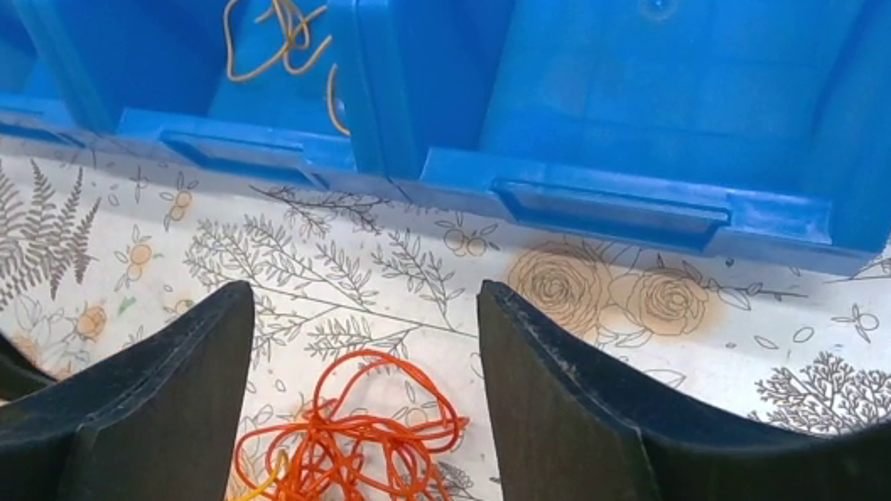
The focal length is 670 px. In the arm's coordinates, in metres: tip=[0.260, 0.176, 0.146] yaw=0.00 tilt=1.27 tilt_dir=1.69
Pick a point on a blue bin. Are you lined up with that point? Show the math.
Blue bin: at (633, 36)
Spot straight below the gripper: (492, 374)
Gap right in the picture ≈ 0.072 m
Gap up in the picture ≈ 0.138 m
Picture right, in the arm's axes = (cos(yaw), sin(yaw)) = (cos(0.00), sin(0.00)) = (1.000, 0.000)
Picture up, in the arm's axes = (-sin(yaw), cos(yaw)) = (0.000, 1.000)
Move = gap right · picture right + gap up · picture up = 0.072 · (1.000, 0.000) + 0.138 · (0.000, 1.000) = (0.072, 0.138) m
New position = tip + move = (0.260, 0.176) + (0.072, 0.138) = (0.332, 0.314) m
Length of the move = √(0.072² + 0.138²) = 0.156 m
Lined up (within 0.02 m)? 0.156 ≥ 0.02, so no
